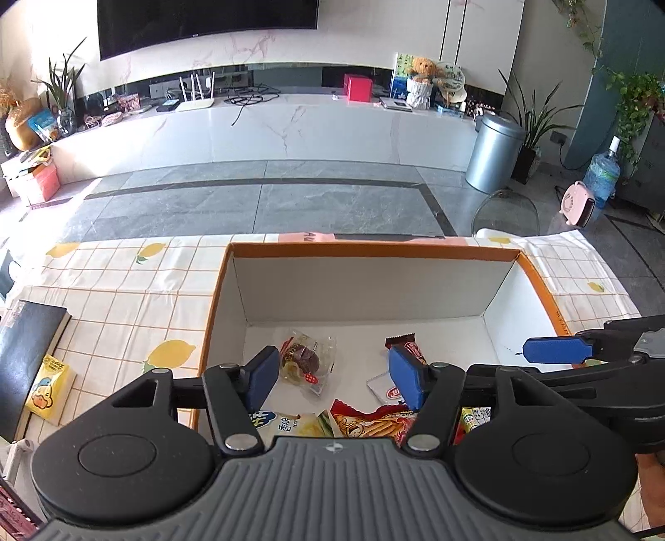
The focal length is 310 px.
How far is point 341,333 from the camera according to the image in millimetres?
320

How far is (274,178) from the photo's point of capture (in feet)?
4.341

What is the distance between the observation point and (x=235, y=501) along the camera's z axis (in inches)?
1.76

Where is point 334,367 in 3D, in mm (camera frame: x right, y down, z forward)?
(0, 87, 293)

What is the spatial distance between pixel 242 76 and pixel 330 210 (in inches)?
36.41

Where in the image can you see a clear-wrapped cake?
(306,358)

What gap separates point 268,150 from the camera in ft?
4.635

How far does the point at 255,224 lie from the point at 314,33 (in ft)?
3.408

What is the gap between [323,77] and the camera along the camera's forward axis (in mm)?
1407

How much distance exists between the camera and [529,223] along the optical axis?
1.248m

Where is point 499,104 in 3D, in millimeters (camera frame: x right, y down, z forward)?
(1003, -1048, 1463)

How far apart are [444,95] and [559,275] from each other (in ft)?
4.512

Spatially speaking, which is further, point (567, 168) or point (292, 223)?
point (567, 168)

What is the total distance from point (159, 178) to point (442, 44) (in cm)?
162.2

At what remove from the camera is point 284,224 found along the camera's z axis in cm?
110.6

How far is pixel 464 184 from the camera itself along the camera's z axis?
145.1 cm

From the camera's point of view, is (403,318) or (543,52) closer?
(403,318)

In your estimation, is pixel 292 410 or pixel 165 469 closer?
pixel 165 469
